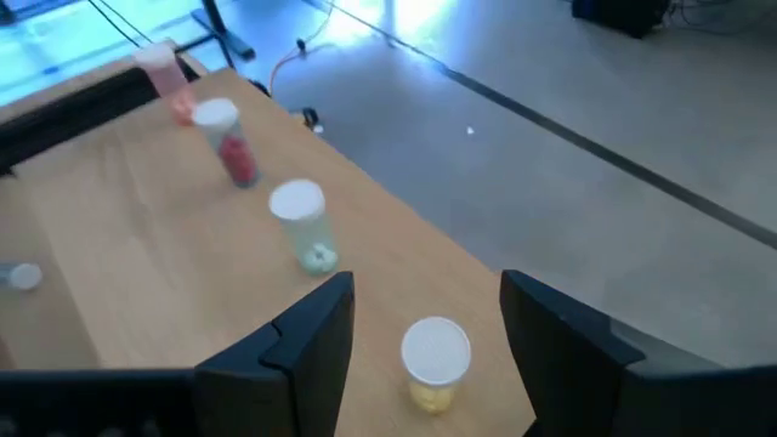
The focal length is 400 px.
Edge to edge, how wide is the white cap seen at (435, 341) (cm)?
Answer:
That'd be about 2.6 cm.
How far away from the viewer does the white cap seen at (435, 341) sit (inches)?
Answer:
I'd say 5.9 in.
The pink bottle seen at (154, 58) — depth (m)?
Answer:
That's 0.288 m.
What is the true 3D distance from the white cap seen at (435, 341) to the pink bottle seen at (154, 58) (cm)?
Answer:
About 29.0 cm, straight-line.
